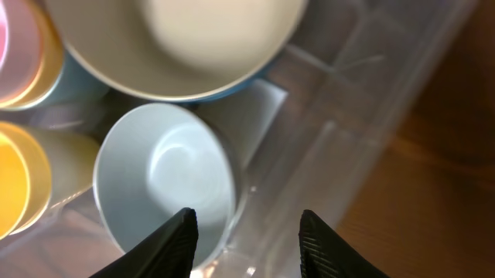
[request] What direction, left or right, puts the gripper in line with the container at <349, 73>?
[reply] From what I can see, right.
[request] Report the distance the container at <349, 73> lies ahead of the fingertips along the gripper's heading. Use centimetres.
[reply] Estimated 18.4 centimetres.
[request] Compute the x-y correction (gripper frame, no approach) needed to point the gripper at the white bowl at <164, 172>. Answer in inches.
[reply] Go 2.9 inches to the left and 2.1 inches down.
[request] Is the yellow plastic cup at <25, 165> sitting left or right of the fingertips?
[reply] It's left for the yellow plastic cup at <25, 165>.
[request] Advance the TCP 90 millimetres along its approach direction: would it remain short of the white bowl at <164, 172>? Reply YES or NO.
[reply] YES
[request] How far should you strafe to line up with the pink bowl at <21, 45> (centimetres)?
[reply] Probably 12.4 centimetres to the left.
